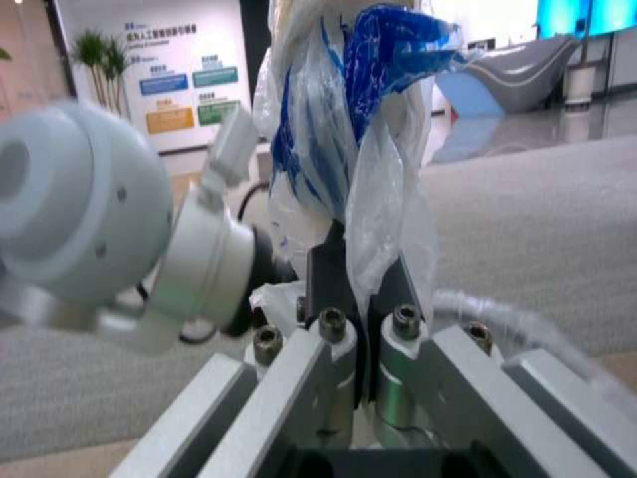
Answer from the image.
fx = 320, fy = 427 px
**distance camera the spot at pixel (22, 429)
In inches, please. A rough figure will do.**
32 inches.

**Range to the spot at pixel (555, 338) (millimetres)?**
817 millimetres.

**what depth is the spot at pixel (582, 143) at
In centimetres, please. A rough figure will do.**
259 centimetres.

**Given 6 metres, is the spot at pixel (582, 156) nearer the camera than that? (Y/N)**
Y.

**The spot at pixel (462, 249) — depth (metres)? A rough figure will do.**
1.33 metres.

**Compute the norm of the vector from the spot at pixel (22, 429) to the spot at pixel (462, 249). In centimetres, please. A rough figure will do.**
148 centimetres.

